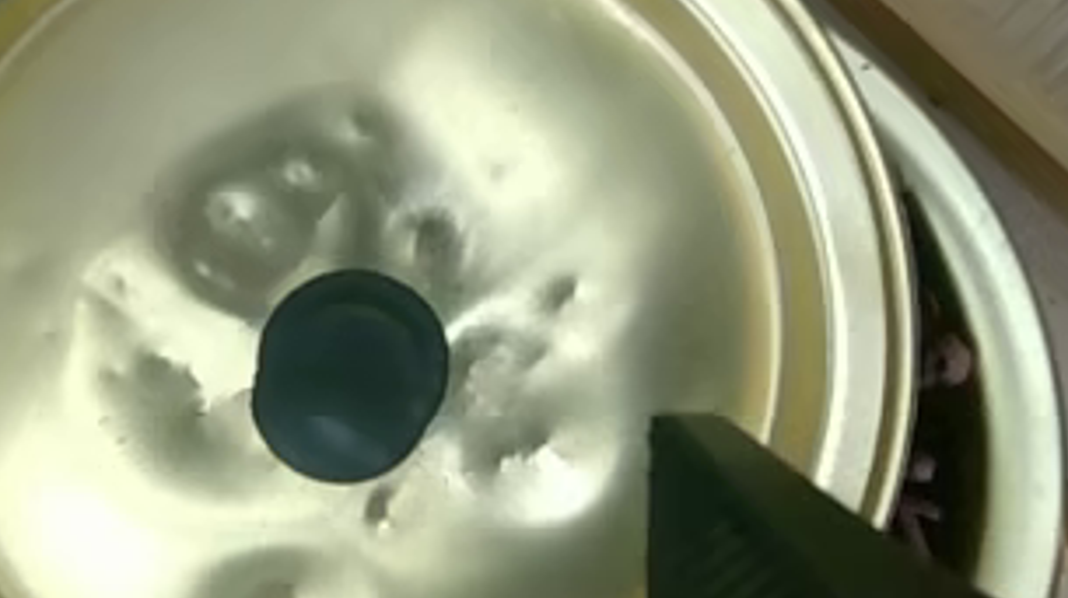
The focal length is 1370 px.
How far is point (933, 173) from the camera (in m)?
0.206
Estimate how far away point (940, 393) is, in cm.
21.1
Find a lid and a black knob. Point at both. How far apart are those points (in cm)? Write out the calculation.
Lid: at (264, 222), depth ≈ 20.5 cm
Black knob: at (351, 365), depth ≈ 18.5 cm
Gap in the image plane ≈ 2.3 cm
Depth gap = 20.5 - 18.5 = 2.0 cm
Distance = sqrt(gap in the image plane^2 + depth gap^2) = sqrt(2.3^2 + 2.0^2) = 3.0 cm
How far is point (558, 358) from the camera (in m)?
0.203
